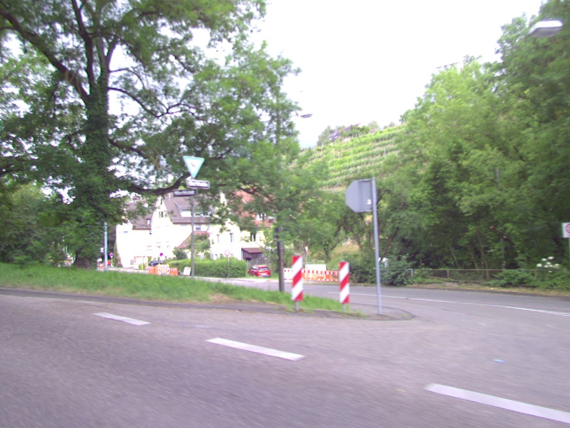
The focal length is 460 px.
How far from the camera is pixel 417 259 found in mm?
37106

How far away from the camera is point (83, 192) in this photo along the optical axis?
14540 mm

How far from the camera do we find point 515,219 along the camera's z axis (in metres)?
23.6

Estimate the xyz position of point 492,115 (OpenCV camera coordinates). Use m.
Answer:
(10.47, -4.88, 23.55)

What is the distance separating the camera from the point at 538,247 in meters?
25.6

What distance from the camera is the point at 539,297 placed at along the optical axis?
1900 centimetres

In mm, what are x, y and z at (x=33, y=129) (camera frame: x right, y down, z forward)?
(-8994, -2926, 16136)

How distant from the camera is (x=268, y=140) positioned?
18.0 m

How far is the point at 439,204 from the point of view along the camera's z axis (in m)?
29.7

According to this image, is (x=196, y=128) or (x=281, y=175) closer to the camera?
(x=281, y=175)

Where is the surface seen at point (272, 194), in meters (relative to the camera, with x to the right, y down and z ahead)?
(-0.40, -0.58, 13.89)

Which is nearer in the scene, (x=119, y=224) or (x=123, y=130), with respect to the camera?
(x=123, y=130)

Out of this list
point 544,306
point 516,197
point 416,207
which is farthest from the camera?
point 416,207

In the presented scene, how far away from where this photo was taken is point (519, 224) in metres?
23.9

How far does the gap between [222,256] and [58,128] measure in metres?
38.9

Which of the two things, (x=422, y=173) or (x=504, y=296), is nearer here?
(x=504, y=296)

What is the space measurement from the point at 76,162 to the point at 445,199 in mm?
22445

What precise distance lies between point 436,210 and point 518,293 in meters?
10.7

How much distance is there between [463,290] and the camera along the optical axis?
2247cm

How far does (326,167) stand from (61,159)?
26.6 ft

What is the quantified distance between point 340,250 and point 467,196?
35.1 m

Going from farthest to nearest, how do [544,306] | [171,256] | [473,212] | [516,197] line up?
[171,256] → [473,212] → [516,197] → [544,306]

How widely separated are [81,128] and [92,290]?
8.81m
